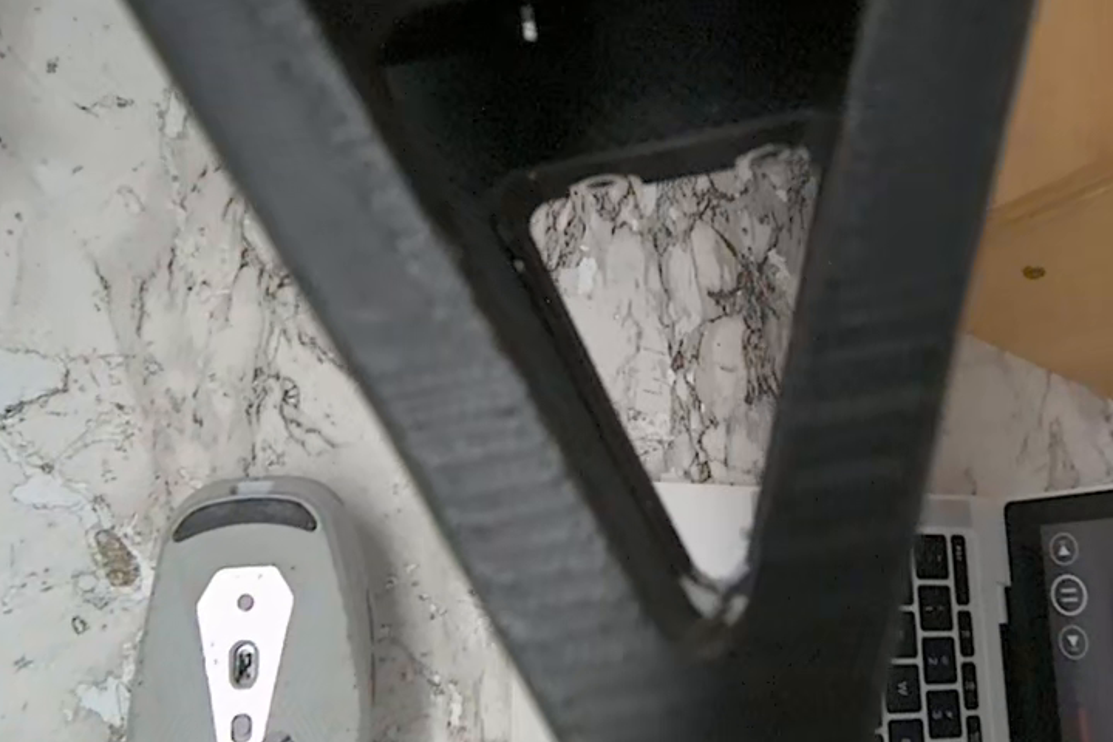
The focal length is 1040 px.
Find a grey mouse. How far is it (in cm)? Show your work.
Position in the image: (254, 651)
Endpoints: (131, 684), (367, 693)
Span in the image = √((367 − 131)² + (693 − 684)²) = 236 px
Physical span ≈ 6.3 cm
Distance = focal length × physical span / span in the image = 1040 × 6.3 / 236 = 27.8 cm
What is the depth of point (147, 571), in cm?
31.7
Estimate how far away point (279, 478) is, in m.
0.314
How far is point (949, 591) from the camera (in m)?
0.422
